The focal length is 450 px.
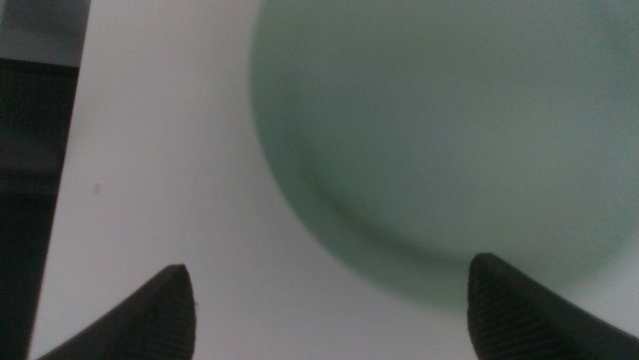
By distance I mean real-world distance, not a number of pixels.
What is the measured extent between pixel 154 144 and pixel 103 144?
2.4 cm

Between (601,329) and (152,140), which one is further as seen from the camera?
(152,140)

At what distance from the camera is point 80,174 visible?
0.213 m

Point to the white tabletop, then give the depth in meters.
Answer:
(160, 150), 0.215 meters

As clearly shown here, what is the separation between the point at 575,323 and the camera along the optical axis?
0.270ft

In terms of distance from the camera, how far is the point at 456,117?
8.35 inches

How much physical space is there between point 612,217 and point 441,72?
0.103 meters

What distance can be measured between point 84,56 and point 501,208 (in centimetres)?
21.0

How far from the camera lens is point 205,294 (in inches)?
8.23

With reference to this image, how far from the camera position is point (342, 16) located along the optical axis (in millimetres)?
218

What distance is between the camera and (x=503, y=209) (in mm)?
209

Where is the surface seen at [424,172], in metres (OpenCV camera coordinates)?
(0.049, -0.004, 0.210)

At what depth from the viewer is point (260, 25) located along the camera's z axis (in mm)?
214

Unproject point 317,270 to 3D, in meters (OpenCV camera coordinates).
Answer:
(-0.001, 0.042, 0.210)

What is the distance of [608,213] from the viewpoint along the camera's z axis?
20.9 centimetres

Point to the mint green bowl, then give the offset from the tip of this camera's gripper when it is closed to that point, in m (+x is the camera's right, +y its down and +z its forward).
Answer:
(450, 130), offset (0.057, -0.054, 0.092)

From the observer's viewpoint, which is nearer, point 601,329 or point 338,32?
point 601,329

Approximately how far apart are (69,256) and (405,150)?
0.535ft
